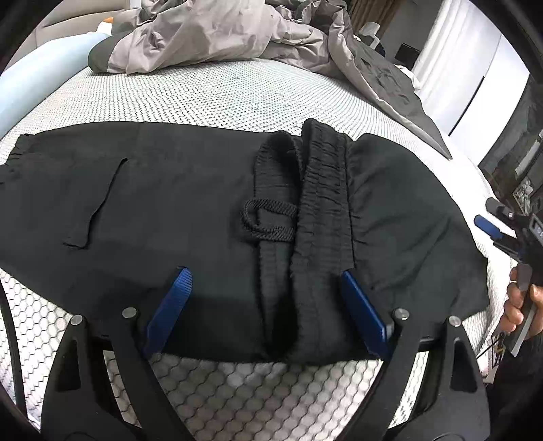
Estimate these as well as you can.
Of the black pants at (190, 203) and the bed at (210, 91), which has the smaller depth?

The black pants sits closer.

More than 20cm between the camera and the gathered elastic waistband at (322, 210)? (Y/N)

N

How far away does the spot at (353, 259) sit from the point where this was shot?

13.8cm or so.

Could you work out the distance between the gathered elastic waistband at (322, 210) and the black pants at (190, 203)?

Just about 9.7cm.

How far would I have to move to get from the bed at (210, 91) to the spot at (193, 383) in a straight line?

Somewhere around 40.0cm.

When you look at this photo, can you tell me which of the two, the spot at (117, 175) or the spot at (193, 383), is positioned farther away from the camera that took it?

The spot at (117, 175) sits farther back.

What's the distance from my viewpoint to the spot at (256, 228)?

The depth is 14.2cm.

